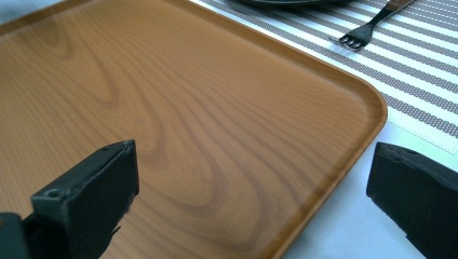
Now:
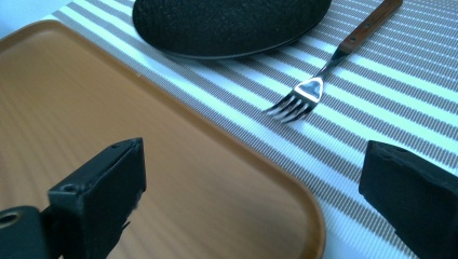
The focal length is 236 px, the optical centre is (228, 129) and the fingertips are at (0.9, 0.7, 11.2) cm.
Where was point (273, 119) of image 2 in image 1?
[331, 51]
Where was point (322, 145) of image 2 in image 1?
[374, 68]
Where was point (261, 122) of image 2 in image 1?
[322, 53]
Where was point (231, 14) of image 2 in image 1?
out of view
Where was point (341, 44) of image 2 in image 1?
[386, 4]
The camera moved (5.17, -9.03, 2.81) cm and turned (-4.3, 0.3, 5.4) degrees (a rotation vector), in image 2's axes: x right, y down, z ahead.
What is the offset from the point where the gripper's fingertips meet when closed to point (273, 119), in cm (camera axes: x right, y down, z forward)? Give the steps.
Same point in image 1: (331, 51)
Lens distortion: small
Corrected for the turn = (331, 51) rotated by (4.3, -0.3, -5.4) degrees = (324, 21)
Shift in y = 21 - 119 = -98 px
Pixels from centre = 21 - 129 = -108 px
Depth = (focal length · move down - pixels from centre · move ahead) / shift = (236 · (-9.03) - (-108) · 2.81) / (-98) = (-2131.08 - (-303.48)) / (-98) = -1827.6 / (-98) = 18.6 cm
Right of the camera = (x - centre x) · depth / focal length = (273 - 228) · 18.6 / 236 = 3.5 cm
Down from the camera = (y - centre y) · depth / focal length = (119 - 129) · 18.6 / 236 = -0.8 cm
From the fingertips = (right, down, depth) - fingertips = (3.5, -0.8, 18.6) - (0.9, 0.7, 11.2) = (2.6, -1.5, 7.4) cm
Is that point where the fingertips would close? no
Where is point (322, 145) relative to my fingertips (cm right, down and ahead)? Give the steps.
Same point in image 1: (374, 68)
Lens distortion: small
Corrected for the turn = (374, 68) rotated by (4.3, -0.3, -5.4) degrees = (369, 35)
Shift in y = 35 - 145 = -110 px
Pixels from centre = 35 - 129 = -94 px
Depth = (focal length · move down - pixels from centre · move ahead) / shift = (236 · (-9.03) - (-94) · 2.81) / (-110) = (-2131.08 - (-264.14)) / (-110) = -1866.94 / (-110) = 17.0 cm
Right of the camera = (x - centre x) · depth / focal length = (322 - 228) · 17.0 / 236 = 6.8 cm
Down from the camera = (y - centre y) · depth / focal length = (145 - 129) · 17.0 / 236 = 1.2 cm
From the fingertips = (right, down, depth) - fingertips = (6.8, 1.2, 17.0) - (0.9, 0.7, 11.2) = (5.9, 0.5, 5.8) cm
Is that point where the fingertips would close? no
